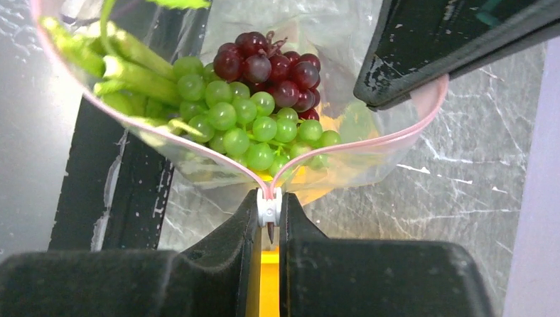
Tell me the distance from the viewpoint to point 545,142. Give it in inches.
25.0 inches
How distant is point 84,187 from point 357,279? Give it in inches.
16.3 inches
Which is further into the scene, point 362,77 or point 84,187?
point 84,187
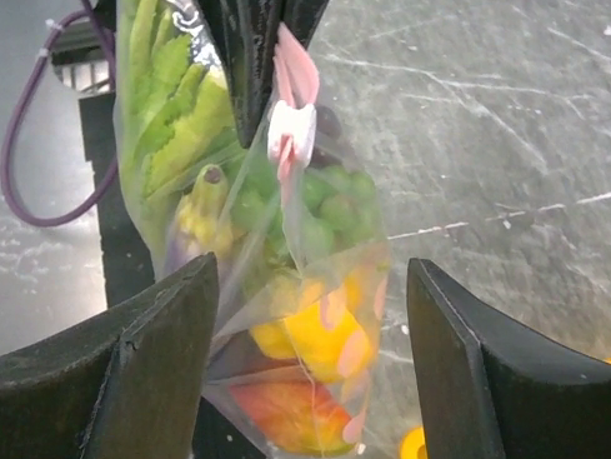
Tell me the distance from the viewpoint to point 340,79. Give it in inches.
21.4 inches
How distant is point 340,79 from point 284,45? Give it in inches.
15.5 inches
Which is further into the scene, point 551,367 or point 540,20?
point 540,20
